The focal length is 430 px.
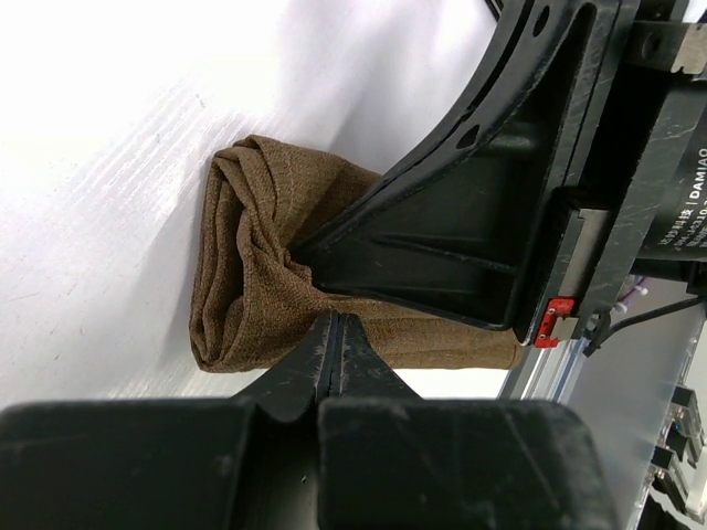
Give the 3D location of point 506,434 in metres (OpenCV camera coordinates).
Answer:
(0.011, 0.012, 0.032)

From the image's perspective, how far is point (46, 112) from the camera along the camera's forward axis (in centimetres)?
12.3

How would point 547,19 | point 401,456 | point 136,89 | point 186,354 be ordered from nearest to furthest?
point 401,456 → point 547,19 → point 136,89 → point 186,354

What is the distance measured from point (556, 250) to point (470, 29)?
0.176 metres

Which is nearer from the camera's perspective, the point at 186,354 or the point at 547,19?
the point at 547,19

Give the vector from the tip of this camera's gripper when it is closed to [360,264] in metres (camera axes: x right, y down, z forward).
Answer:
(0.007, -0.019, 0.003)

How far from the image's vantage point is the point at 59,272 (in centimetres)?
13.1

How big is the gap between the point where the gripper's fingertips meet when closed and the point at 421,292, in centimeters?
3.1

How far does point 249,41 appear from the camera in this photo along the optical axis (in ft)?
0.522

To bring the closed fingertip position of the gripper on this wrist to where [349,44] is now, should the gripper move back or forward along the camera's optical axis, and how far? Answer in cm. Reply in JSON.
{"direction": "forward", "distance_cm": 4.0}

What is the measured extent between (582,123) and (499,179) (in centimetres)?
2.8

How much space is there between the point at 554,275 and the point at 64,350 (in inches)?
6.00

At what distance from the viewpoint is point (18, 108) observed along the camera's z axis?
0.119 m

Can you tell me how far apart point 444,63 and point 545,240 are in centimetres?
14.6

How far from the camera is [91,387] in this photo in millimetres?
142

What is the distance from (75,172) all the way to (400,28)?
158mm

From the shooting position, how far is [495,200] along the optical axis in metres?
0.138

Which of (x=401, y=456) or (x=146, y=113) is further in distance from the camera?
(x=146, y=113)

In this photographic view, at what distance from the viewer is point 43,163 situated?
0.409ft

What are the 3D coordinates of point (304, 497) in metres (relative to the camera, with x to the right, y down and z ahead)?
(-0.008, 0.035, 0.066)

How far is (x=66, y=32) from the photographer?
0.124 m

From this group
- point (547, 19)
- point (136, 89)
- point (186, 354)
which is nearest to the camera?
point (547, 19)

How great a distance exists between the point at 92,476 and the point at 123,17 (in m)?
0.148

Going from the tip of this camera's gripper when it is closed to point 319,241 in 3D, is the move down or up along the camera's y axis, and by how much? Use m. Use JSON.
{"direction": "up", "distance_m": 0.027}

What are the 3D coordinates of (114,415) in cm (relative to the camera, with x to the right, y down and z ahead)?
(-1.9, 1.1, 3.3)

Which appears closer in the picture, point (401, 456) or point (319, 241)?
point (401, 456)

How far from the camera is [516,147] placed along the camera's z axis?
123 millimetres
